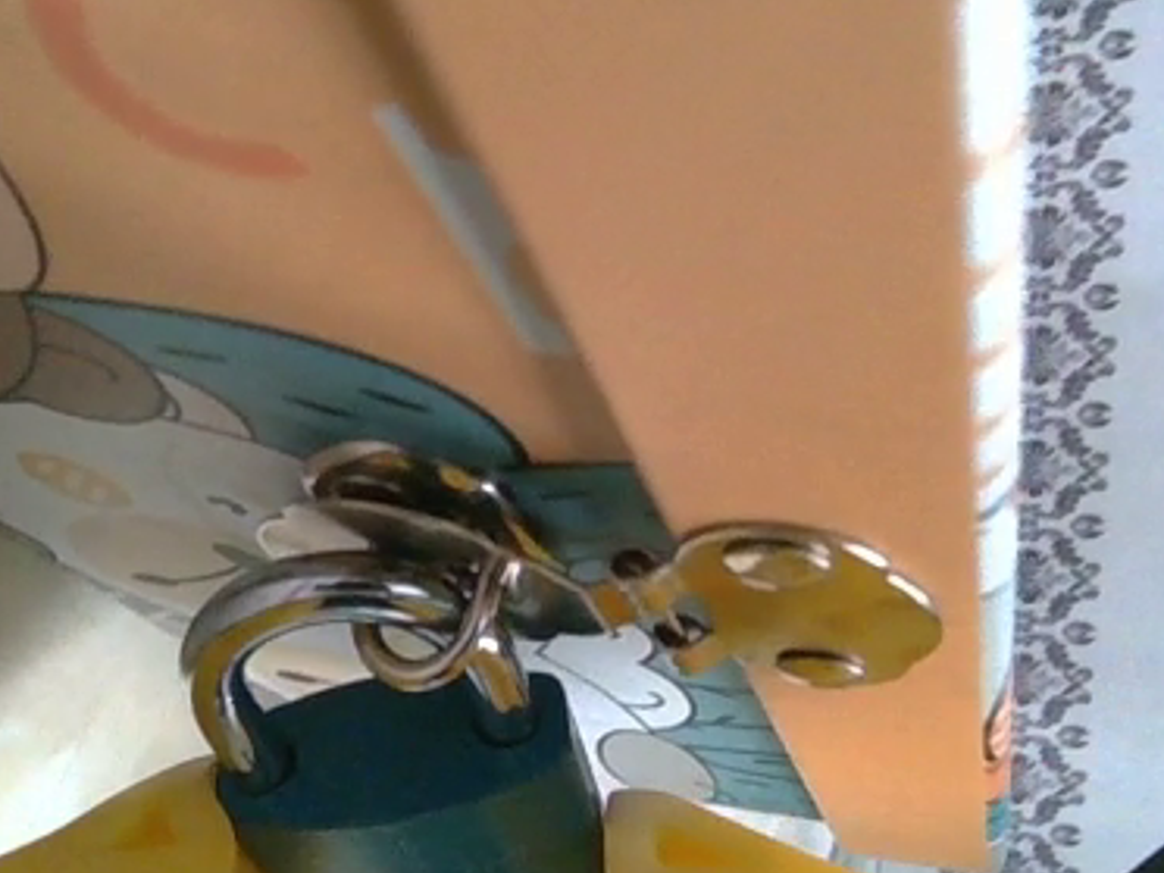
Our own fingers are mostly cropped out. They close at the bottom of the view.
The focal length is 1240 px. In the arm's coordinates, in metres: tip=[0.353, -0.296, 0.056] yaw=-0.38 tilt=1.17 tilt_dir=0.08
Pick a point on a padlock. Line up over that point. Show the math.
Padlock: pixel (417, 811)
Where the gripper would land: (40, 774)
Offset right in the picture ≈ -0.013 m, ignoring height (the point only appears right of the landing spot because of the viewpoint)
Offset up in the picture ≈ 0.009 m, ignoring height (the point only appears below the landing spot because of the viewpoint)
Picture right, in the arm's axes = (cos(yaw), sin(yaw)) = (cos(-0.38), sin(-0.38)) = (0.929, -0.371)
Picture up, in the arm's axes = (-sin(yaw), cos(yaw)) = (0.371, 0.929)
Move = offset right · picture right + offset up · picture up = -0.013 · (0.929, -0.371) + 0.009 · (0.371, 0.929) = (-0.009, 0.013) m
New position = tip + move = (0.353, -0.296) + (-0.009, 0.013) = (0.344, -0.283) m
Distance to move = √((-0.009)² + 0.013²) = 0.016 m
Lined up already (within 0.02 m)? 0.016 < 0.02, so yes
